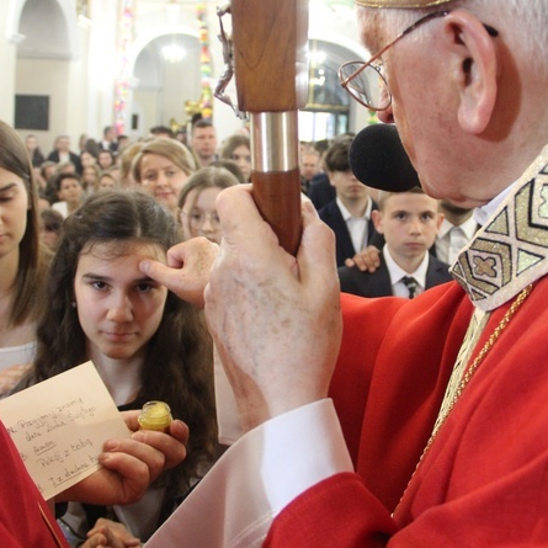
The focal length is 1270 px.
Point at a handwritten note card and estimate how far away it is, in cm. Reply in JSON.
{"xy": [62, 426], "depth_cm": 118.6}
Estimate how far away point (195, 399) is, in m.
1.471
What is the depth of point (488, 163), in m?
0.974
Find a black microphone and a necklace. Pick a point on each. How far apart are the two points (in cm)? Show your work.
Black microphone: at (382, 159), depth ≈ 114.6 cm
Necklace: at (466, 381), depth ≈ 99.4 cm
Difference in the image plane ≈ 19.4 cm
Depth difference = 114.6 - 99.4 = 15.2 cm
Distance = √(difference in the image plane² + depth difference²) = √(19.4² + 15.2²) = 24.6 cm
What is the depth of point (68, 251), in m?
1.557
